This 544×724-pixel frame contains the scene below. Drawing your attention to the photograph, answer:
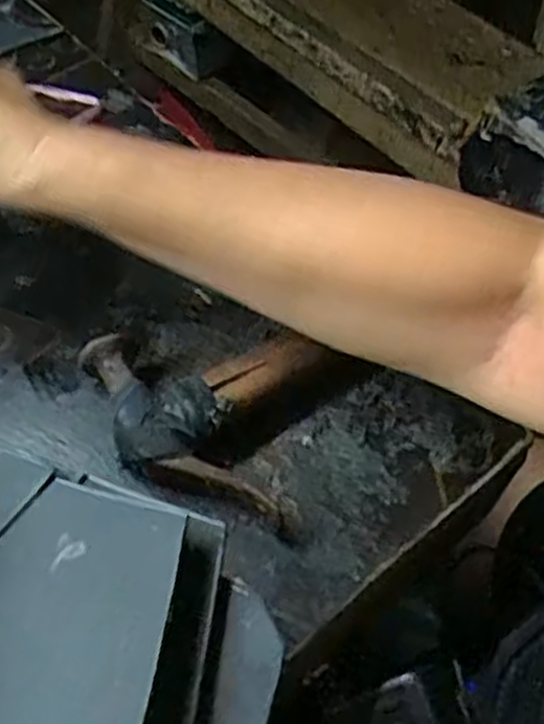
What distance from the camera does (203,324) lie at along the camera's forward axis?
0.424 metres

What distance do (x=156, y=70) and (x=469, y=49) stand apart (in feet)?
2.360

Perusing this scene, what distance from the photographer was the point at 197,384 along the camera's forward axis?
368 millimetres

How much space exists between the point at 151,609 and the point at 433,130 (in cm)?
89.9

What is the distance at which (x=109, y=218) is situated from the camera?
343 mm

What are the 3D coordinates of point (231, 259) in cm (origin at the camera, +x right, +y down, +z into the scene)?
(-1.7, -4.4, 34.5)

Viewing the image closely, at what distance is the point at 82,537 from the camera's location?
0.743ft

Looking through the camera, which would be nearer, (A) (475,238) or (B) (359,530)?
(A) (475,238)

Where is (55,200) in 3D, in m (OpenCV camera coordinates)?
(-0.092, -0.069, 0.339)

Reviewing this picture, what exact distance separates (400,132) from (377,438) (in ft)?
2.438

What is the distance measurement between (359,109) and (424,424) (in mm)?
778

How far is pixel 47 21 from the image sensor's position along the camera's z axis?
1.905ft

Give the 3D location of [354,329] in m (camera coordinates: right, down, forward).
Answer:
(0.036, -0.015, 0.349)

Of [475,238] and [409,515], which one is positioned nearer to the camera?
[475,238]

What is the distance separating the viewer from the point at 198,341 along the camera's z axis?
41.8 centimetres

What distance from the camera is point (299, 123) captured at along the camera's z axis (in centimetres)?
140.0

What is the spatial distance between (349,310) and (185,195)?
0.281 feet

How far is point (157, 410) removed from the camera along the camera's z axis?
1.178ft

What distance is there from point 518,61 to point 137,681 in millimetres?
1053

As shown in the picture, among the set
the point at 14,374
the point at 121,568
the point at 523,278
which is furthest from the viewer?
the point at 14,374

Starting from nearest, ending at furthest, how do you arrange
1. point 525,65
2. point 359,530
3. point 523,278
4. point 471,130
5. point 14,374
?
point 523,278 < point 359,530 < point 14,374 < point 471,130 < point 525,65

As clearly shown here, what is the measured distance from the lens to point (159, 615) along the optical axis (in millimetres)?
202

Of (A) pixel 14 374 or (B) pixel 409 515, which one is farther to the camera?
(A) pixel 14 374
